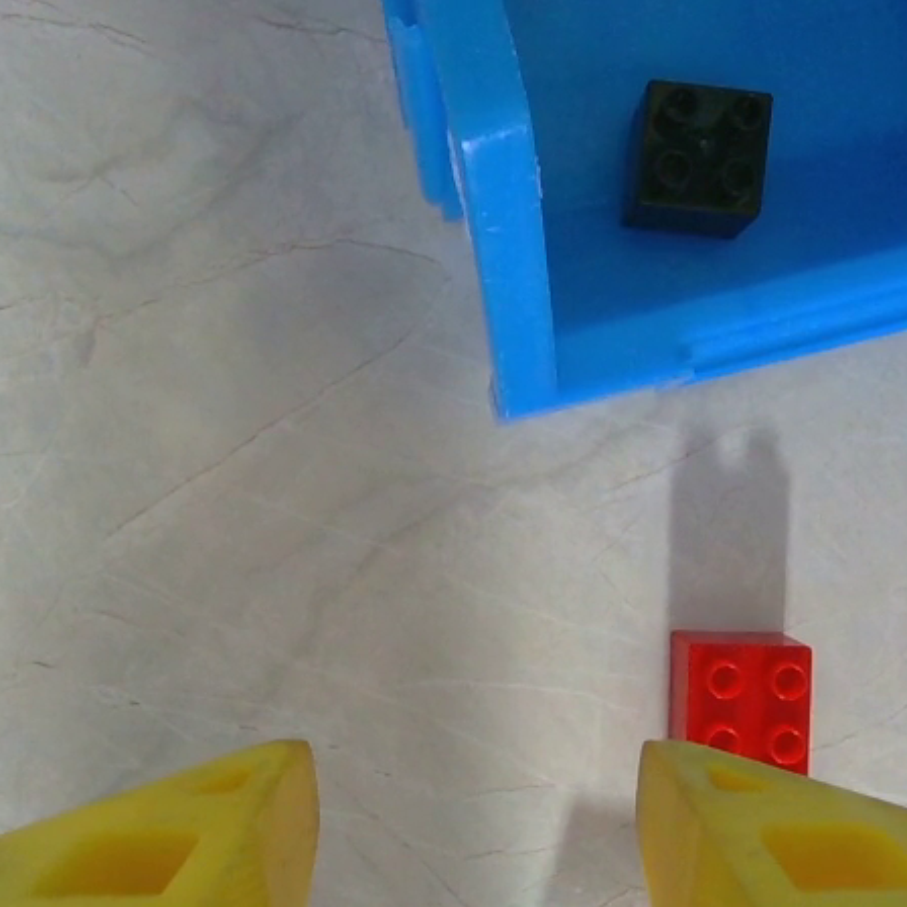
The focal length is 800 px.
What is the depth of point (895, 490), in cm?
22.0
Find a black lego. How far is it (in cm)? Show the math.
Location: (699, 156)
Endpoints: (636, 152), (765, 168)
Size in pixels = √((765 − 636)² + (168 − 152)²) = 130 px
Real size ≈ 3.3 cm
Distance from the camera = focal length × real size / size in pixels = 800 × 3.3 / 130 = 20.3 cm
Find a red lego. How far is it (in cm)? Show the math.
Location: (739, 697)
Endpoints: (671, 699), (811, 703)
Size in pixels = √((811 − 671)² + (703 − 699)²) = 140 px
Real size ≈ 3.4 cm
Distance from the camera = focal length × real size / size in pixels = 800 × 3.4 / 140 = 19.4 cm
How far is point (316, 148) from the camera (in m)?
0.218
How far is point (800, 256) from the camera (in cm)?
21.6
